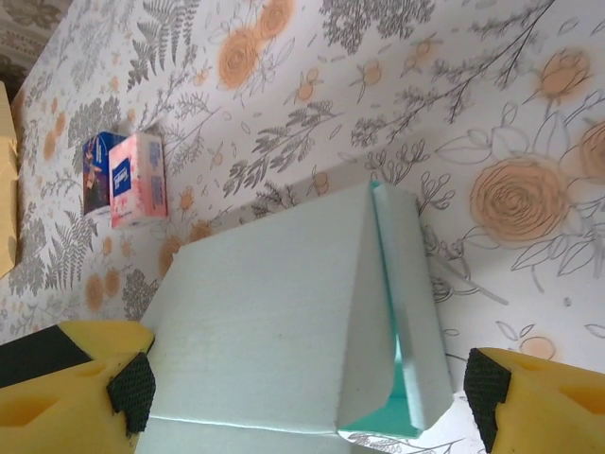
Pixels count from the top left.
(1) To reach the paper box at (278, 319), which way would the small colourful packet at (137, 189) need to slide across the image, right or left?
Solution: right
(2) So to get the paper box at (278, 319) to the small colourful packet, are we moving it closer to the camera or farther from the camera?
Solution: farther
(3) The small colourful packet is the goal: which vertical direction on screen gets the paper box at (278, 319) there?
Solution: up
